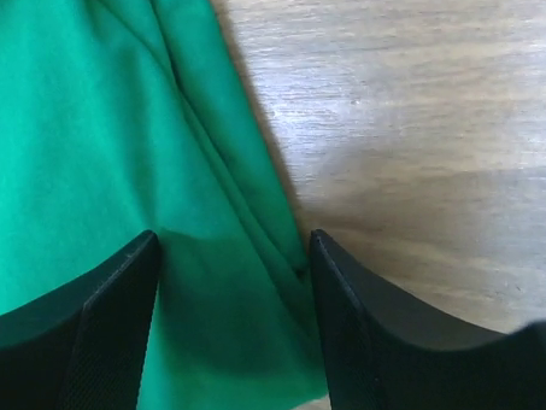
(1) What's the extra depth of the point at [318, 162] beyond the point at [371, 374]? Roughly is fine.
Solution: 75 millimetres
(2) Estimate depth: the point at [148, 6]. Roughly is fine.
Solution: 144 millimetres
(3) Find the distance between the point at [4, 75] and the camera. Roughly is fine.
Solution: 158 millimetres
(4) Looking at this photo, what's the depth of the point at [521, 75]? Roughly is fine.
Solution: 126 millimetres
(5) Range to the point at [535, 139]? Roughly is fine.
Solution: 128 millimetres
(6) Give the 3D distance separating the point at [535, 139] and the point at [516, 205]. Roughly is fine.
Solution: 19 millimetres
